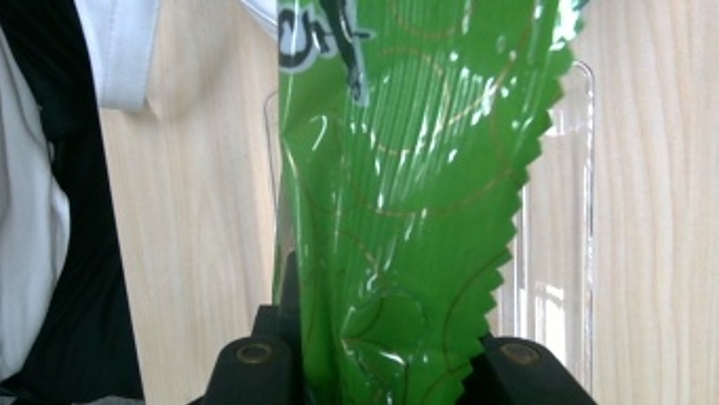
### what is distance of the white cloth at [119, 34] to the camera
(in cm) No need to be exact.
I'd estimate 24 centimetres.

